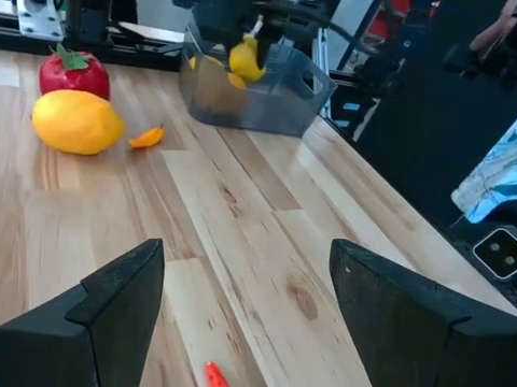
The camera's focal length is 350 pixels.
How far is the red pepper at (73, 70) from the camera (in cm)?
32.4
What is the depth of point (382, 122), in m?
2.391
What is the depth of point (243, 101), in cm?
43.9
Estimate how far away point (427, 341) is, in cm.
6.4
